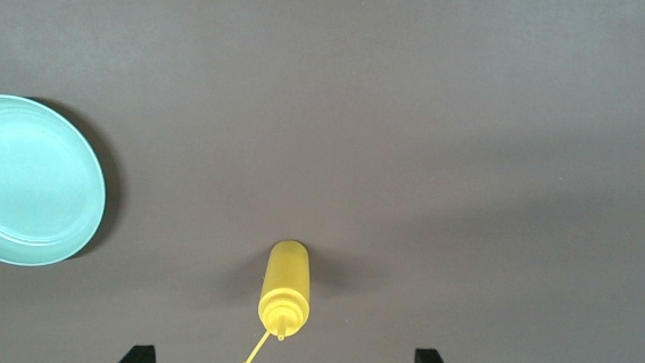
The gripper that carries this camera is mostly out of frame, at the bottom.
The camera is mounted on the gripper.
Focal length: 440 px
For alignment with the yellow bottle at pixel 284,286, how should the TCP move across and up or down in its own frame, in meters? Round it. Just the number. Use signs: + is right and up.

(-0.02, -0.05)

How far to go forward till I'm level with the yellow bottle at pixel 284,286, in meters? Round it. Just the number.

0.25

